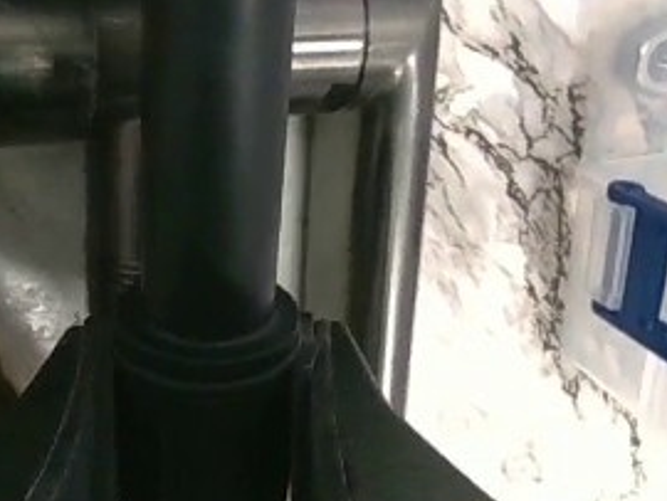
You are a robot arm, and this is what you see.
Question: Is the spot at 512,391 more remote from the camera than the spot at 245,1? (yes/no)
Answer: Yes

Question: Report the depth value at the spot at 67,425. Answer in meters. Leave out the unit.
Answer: 0.098

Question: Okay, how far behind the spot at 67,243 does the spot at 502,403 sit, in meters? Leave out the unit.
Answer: 0.060

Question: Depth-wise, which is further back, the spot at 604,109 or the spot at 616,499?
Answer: spot at 616,499

